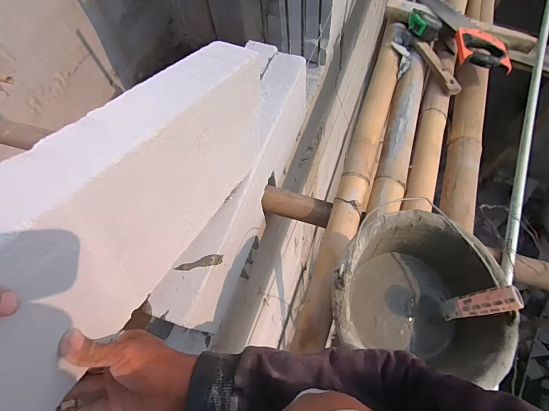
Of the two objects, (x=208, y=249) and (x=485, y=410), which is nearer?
(x=485, y=410)

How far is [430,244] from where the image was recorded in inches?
19.25

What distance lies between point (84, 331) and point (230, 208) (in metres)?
0.269

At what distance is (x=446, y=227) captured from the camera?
1.490 ft

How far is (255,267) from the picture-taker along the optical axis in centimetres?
80.7

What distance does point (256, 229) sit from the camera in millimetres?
729

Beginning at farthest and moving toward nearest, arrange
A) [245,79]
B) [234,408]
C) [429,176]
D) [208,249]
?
[429,176] > [208,249] > [245,79] > [234,408]

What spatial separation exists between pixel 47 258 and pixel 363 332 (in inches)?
16.41

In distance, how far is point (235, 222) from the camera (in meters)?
0.571

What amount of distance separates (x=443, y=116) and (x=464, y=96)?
11.1cm

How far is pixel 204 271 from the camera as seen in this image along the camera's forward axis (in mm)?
517

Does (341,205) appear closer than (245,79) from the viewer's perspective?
No

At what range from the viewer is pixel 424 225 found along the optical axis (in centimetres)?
46.7

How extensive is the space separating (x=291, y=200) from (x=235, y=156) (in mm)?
248

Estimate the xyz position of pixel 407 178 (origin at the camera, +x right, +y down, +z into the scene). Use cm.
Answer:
(30.4, -6.2, 69.5)

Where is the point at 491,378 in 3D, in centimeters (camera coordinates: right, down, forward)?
(27.0, 21.5, 37.2)

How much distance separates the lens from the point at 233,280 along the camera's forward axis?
670 mm

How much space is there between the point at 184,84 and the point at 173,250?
20.9 cm

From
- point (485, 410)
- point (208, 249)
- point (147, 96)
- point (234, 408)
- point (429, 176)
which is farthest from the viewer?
point (429, 176)

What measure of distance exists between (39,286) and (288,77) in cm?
58.1

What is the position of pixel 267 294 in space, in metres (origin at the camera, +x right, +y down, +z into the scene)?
(-0.022, 0.302, 1.076)

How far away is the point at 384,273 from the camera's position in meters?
0.522

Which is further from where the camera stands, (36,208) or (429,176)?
(429,176)
